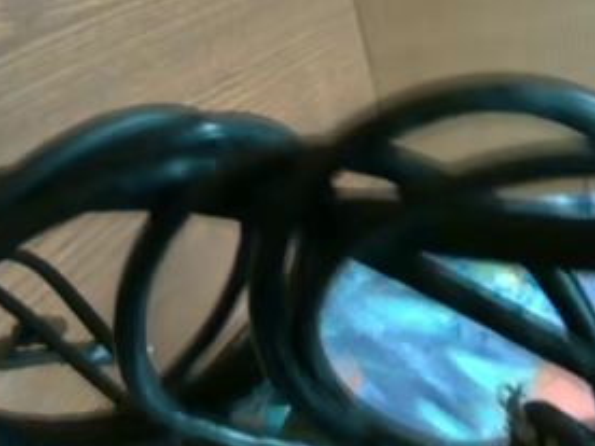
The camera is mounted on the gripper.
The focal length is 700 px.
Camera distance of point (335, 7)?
82.1cm.
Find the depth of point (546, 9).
78.9cm.
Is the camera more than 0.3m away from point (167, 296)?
Yes.
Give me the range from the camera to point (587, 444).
8.1cm.
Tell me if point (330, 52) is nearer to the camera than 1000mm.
Yes.
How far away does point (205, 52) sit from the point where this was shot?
59.2cm.
